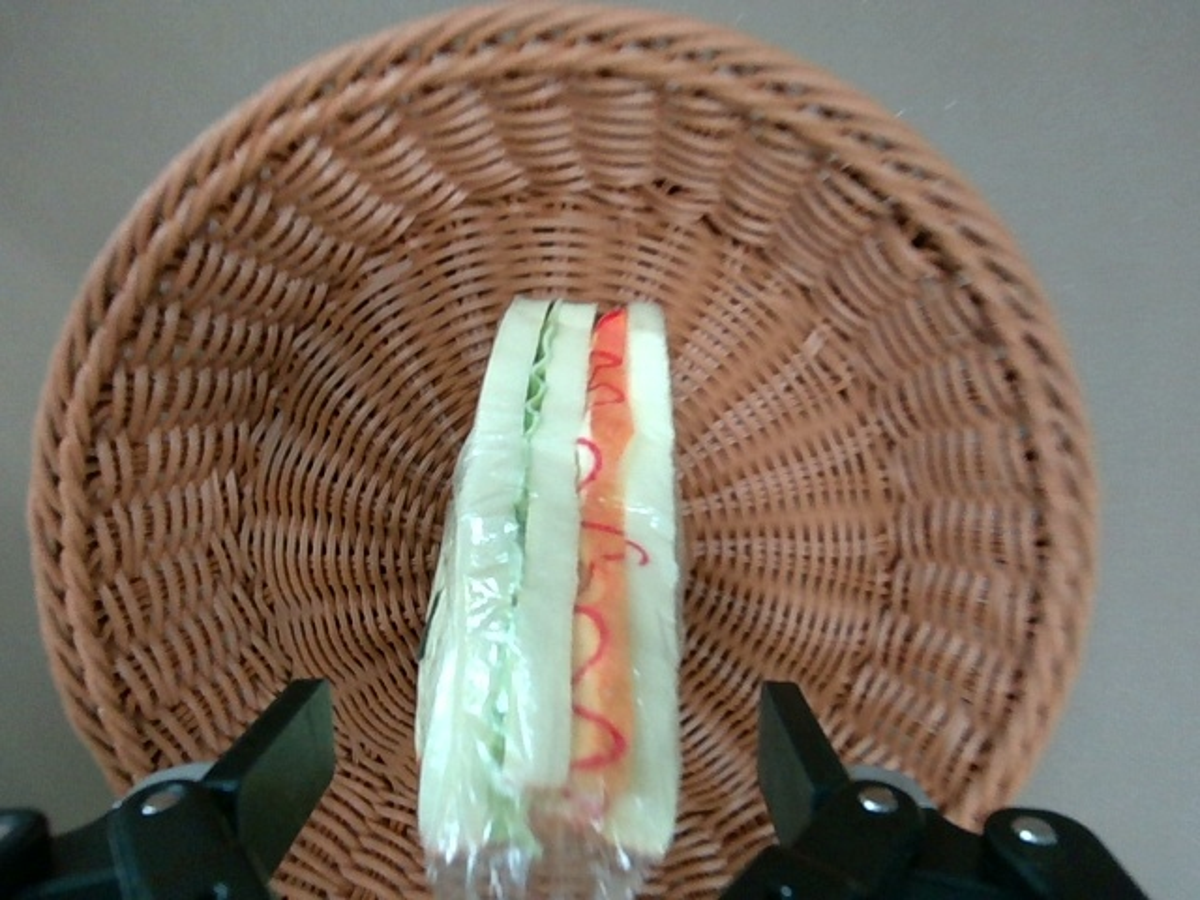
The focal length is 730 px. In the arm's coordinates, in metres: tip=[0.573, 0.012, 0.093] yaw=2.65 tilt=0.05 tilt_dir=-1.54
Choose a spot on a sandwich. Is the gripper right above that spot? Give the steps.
Sandwich: pixel (561, 617)
Spot straight below the gripper: (551, 692)
Gap right in the image ~ 0.004 m
Gap up in the image ~ 0.022 m
Image right, in the arm's axes = (cos(yaw), sin(yaw)) = (cos(2.65), sin(2.65)) = (-0.882, 0.472)
Image up, in the arm's axes = (-sin(yaw), cos(yaw)) = (-0.472, -0.882)
Move = gap right * image right + gap up * image up = 0.004 * (-0.882, 0.472) + 0.022 * (-0.472, -0.882) = (-0.014, -0.018) m
New position = tip + move = (0.573, 0.012) + (-0.014, -0.018) = (0.559, -0.006) m
Length of the move = sqrt((-0.014)**2 + (-0.018)**2) = 0.023 m
Lined up (within 0.02 m)? 0.023 >= 0.02, so no
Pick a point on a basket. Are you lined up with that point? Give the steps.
Basket: pixel (224, 377)
Spot straight below the gripper: (551, 692)
Gap right in the image ~ -0.106 m
Gap up in the image ~ 0.070 m
Image right, in the arm's axes = (cos(yaw), sin(yaw)) = (cos(2.65), sin(2.65)) = (-0.882, 0.472)
Image up, in the arm's axes = (-sin(yaw), cos(yaw)) = (-0.472, -0.882)
Move = gap right * image right + gap up * image up = -0.106 * (-0.882, 0.472) + 0.070 * (-0.472, -0.882) = (0.060, -0.112) m
New position = tip + move = (0.573, 0.012) + (0.060, -0.112) = (0.633, -0.100) m
Length of the move = sqrt(0.060**2 + (-0.112)**2) = 0.127 m
Lined up (within 0.02 m)? 0.127 >= 0.02, so no
